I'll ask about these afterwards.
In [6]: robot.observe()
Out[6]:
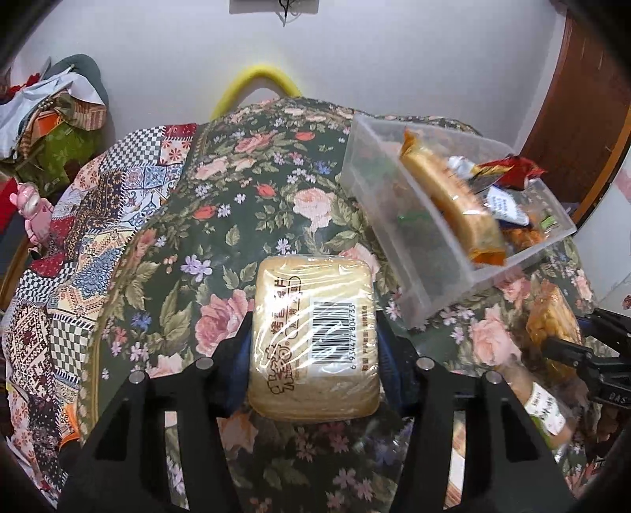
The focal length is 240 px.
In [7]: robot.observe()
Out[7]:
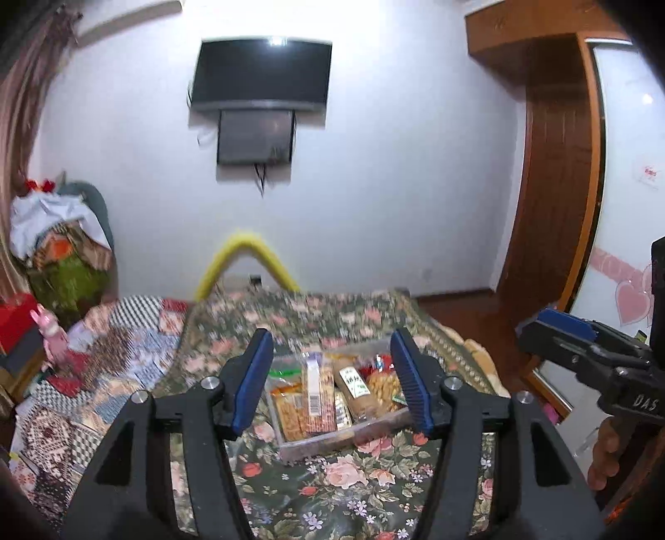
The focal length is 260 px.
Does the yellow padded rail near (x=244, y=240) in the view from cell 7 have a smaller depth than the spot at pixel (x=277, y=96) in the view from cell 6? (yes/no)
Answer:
No
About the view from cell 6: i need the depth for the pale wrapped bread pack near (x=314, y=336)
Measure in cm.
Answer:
Roughly 9.5 cm
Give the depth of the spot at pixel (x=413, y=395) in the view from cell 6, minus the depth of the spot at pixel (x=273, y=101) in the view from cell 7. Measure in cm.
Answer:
-100.6 cm
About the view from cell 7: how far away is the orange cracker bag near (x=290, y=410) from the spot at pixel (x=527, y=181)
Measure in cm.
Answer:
Roughly 231.5 cm
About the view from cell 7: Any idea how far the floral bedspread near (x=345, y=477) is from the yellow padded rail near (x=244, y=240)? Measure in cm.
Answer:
Roughly 130.0 cm
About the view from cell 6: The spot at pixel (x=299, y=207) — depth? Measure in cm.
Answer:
Roughly 21.6 cm
